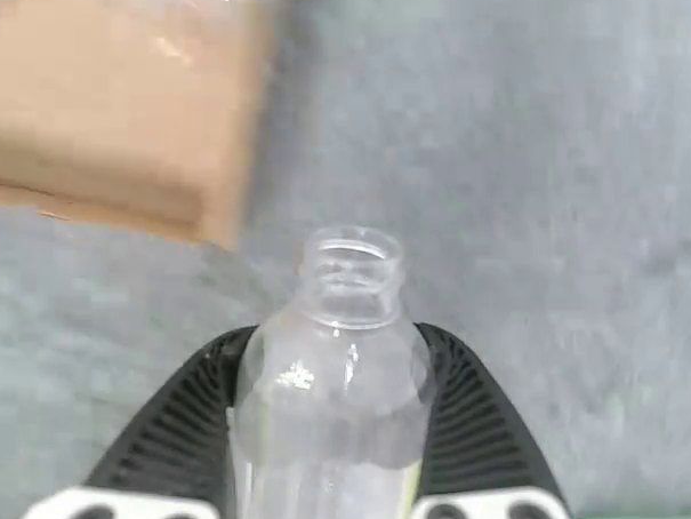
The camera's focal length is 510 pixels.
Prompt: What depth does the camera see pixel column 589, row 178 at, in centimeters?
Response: Approximately 26.1 cm.

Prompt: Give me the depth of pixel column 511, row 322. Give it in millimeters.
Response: Roughly 264 mm from the viewpoint.

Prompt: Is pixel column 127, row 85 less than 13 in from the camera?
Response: Yes.

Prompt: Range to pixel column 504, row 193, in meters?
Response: Somewhere near 0.253 m.

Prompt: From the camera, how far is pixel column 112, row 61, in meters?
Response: Maybe 0.217 m.

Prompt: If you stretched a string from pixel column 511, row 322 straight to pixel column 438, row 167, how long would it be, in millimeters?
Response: About 89 mm, straight-line.

